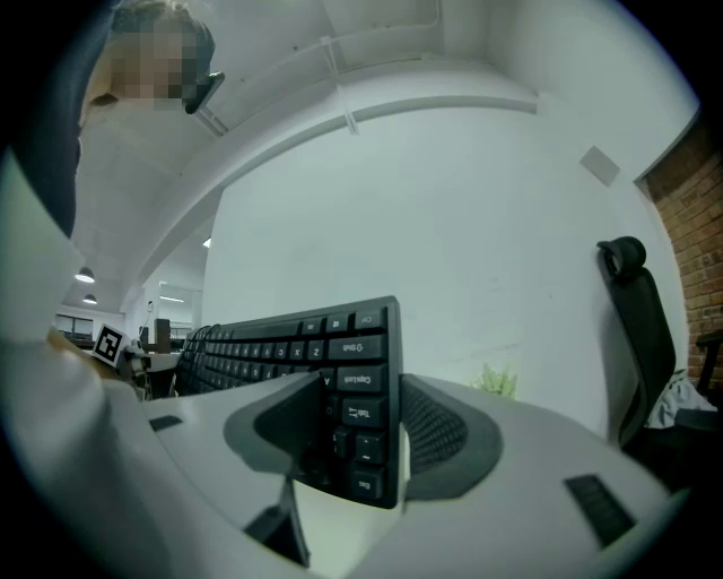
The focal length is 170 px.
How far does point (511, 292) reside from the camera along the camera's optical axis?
426 millimetres

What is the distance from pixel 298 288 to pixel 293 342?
20.26 inches

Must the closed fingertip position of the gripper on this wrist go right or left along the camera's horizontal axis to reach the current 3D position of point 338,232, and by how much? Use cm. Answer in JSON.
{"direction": "left", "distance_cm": 9.0}

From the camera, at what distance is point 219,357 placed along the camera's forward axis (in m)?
0.139

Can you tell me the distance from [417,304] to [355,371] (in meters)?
0.420

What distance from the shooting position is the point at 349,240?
0.589 metres

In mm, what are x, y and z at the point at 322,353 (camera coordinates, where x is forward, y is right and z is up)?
(115, -30, -45)

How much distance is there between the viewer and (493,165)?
51.2cm

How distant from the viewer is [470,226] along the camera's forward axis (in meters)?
0.495

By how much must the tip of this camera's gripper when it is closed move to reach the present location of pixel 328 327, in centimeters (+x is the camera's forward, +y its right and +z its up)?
(1.4, -1.9, 2.5)

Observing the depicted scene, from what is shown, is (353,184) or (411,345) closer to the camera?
(411,345)

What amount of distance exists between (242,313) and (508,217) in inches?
43.87

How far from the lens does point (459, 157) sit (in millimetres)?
553

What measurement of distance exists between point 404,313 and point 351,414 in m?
0.419

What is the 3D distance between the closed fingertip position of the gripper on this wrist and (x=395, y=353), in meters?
0.030

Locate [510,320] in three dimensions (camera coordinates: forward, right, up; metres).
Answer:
(0.412, 0.432, -0.092)

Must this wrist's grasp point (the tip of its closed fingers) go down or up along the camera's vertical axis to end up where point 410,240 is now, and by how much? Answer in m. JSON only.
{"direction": "up", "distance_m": 0.214}

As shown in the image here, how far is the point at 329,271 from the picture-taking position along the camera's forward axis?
1.915 ft

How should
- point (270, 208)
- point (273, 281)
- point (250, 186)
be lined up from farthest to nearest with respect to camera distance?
point (250, 186), point (270, 208), point (273, 281)

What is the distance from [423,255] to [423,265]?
0.112 feet

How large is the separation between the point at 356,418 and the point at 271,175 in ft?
3.731

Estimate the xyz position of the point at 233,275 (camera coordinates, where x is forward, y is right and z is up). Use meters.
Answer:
(0.706, -0.636, 0.069)

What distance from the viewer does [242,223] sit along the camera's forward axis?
30.17 inches

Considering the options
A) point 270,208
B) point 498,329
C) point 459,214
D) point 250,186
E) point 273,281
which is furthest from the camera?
point 250,186

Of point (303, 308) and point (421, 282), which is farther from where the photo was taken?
point (303, 308)

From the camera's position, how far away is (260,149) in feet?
2.682
